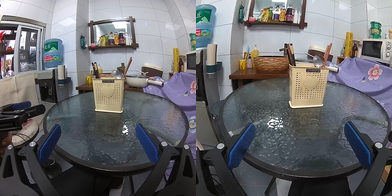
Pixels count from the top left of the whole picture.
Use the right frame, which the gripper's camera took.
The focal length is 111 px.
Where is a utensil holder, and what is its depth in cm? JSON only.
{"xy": [308, 88], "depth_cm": 40.2}
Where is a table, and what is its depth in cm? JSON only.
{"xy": [336, 150], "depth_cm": 23.3}
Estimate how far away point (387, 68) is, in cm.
70.2
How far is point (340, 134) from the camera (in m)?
0.291
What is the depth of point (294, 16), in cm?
111.8
